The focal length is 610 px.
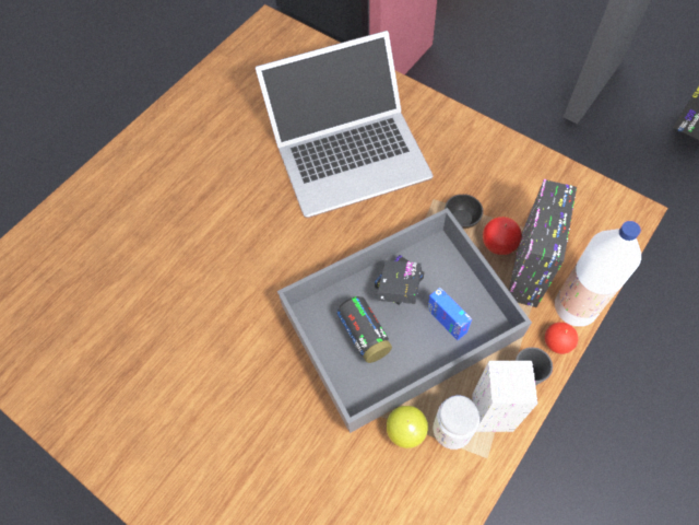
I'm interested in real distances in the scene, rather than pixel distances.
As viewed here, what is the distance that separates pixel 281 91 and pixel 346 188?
0.885 ft

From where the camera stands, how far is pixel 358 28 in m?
2.610

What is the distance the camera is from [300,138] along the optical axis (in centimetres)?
148.0

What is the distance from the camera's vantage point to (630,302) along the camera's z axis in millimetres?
2090

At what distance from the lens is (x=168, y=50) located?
8.969 ft

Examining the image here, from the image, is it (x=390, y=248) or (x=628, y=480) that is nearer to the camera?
(x=390, y=248)

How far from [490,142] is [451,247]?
1.024ft

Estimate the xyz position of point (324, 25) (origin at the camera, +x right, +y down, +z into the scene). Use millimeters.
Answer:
(-109, -1051, 2733)

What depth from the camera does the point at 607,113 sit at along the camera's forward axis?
97.65 inches

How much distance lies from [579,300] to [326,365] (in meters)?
0.506

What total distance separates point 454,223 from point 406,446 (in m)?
0.465

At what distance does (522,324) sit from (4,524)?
1641mm

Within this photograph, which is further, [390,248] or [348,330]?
[390,248]

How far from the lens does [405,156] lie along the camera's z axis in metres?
1.450

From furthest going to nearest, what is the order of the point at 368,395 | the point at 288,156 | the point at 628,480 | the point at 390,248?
the point at 628,480 → the point at 288,156 → the point at 390,248 → the point at 368,395

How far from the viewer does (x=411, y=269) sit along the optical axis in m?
1.254

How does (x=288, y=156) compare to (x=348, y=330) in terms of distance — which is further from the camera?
(x=288, y=156)

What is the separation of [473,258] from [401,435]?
1.313 feet

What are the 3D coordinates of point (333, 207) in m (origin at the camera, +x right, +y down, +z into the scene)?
(-0.036, -0.125, 1.391)

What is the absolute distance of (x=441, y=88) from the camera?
8.448 ft

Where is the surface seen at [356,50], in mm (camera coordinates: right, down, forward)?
(16, -487, 1418)

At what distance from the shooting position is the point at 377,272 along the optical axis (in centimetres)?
131.9

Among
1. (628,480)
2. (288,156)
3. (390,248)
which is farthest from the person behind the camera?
(628,480)
